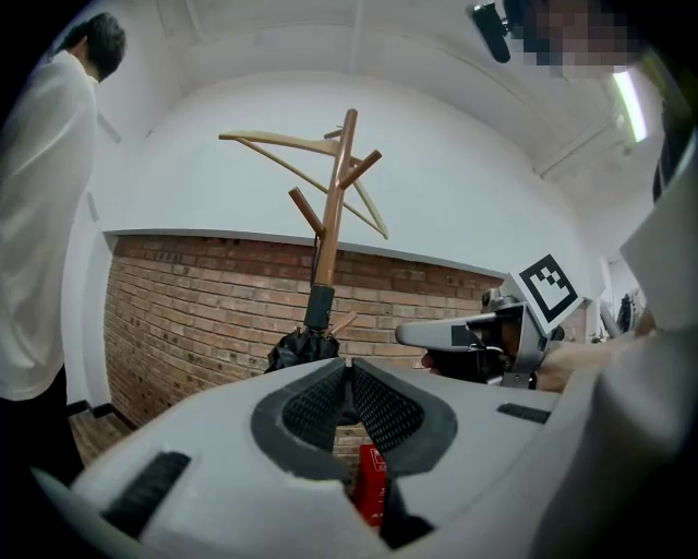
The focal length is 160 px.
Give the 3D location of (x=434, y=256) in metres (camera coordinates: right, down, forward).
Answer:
(0.351, -0.094, 0.634)

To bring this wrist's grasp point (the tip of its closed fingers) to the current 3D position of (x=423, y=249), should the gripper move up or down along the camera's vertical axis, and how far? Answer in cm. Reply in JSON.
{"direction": "up", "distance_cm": 17.2}

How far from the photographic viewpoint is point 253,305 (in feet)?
2.123

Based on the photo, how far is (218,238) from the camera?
66.8cm

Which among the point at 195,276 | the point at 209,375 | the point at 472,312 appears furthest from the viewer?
the point at 472,312

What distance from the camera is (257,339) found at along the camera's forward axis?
62.7cm

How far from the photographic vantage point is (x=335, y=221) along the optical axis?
0.898 ft

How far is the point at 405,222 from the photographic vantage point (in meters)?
0.639

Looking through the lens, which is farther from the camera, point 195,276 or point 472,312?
point 472,312

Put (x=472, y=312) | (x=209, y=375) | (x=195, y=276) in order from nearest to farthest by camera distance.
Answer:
(x=209, y=375) < (x=195, y=276) < (x=472, y=312)

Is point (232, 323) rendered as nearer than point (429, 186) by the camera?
Yes

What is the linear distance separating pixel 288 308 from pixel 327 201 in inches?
20.26

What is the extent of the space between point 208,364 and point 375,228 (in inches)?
35.66

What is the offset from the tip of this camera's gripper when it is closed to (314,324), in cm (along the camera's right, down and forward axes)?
(-5.3, 0.5, 9.3)

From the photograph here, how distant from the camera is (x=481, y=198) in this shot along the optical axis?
74.0 cm

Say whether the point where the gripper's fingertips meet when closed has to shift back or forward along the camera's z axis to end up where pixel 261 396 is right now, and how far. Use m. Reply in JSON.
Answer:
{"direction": "back", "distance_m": 0.049}

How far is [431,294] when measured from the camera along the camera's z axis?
754mm

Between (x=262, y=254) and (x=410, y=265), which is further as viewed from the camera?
(x=410, y=265)

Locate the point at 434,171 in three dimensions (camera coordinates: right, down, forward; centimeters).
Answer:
(44.4, -55.9, 71.8)

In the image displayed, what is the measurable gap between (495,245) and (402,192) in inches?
22.86

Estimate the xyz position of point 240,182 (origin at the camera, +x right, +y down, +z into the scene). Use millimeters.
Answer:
(-477, -419, 582)

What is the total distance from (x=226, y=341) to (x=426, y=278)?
0.979 meters

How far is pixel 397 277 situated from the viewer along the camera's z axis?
74.5cm

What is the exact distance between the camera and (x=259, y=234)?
57.4 centimetres

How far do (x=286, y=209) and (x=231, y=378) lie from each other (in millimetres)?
772

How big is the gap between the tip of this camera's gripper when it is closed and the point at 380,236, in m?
0.562

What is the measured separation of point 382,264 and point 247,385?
0.718 meters
